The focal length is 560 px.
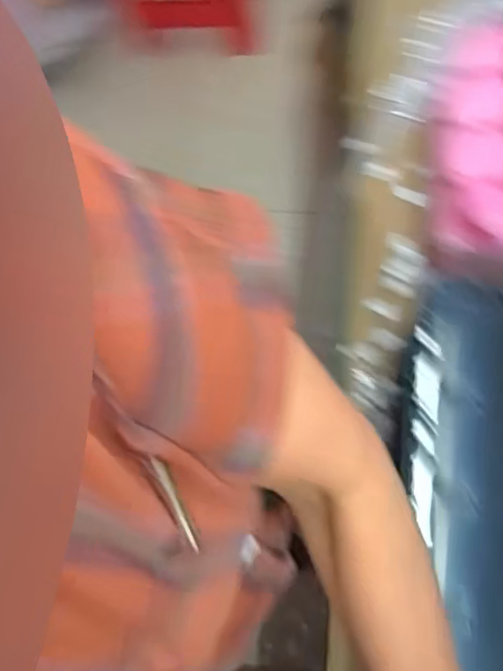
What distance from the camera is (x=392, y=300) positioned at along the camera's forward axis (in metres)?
0.687

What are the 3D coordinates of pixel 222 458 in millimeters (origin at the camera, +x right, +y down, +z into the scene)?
(-9, 51, 257)

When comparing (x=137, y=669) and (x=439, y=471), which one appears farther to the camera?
(x=439, y=471)

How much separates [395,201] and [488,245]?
19.1 centimetres

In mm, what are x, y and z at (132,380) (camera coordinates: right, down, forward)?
(-39, 14, 214)

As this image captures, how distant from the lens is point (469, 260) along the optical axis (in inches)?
22.84

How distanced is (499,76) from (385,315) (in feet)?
1.094

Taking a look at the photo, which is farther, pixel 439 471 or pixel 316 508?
pixel 439 471

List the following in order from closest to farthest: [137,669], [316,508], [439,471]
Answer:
[137,669] < [316,508] < [439,471]

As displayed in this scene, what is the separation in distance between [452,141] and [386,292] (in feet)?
0.658

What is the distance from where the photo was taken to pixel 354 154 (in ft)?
2.479

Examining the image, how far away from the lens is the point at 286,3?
1762 millimetres

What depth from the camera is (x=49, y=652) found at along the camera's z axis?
0.773ft

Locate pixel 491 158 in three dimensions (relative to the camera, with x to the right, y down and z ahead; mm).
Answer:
(286, -212, 609)

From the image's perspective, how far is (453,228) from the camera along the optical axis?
1.927 feet

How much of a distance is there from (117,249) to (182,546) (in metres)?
0.119

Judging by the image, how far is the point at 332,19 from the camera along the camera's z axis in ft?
5.084

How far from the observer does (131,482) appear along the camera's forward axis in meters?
0.219

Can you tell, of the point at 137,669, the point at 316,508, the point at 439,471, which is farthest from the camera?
the point at 439,471

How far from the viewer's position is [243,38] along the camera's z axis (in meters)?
1.694

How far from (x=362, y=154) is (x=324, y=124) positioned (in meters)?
1.002

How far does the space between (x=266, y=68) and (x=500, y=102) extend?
121.6cm
